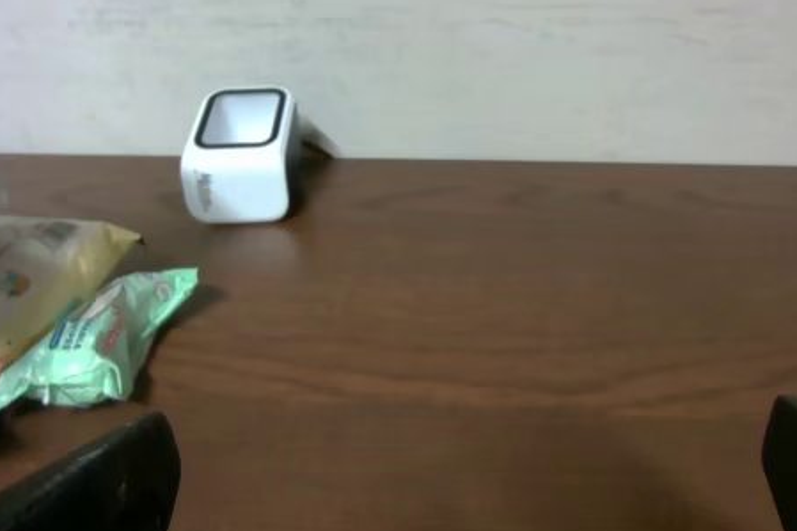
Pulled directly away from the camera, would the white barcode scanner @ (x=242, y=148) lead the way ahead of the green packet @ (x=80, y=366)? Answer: yes
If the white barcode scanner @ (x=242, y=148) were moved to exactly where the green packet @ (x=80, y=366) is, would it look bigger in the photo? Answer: yes
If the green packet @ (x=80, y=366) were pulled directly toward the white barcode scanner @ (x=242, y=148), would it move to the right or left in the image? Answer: right
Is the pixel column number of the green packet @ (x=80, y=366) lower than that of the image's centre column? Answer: yes
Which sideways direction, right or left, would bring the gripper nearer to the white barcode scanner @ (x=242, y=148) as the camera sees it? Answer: left
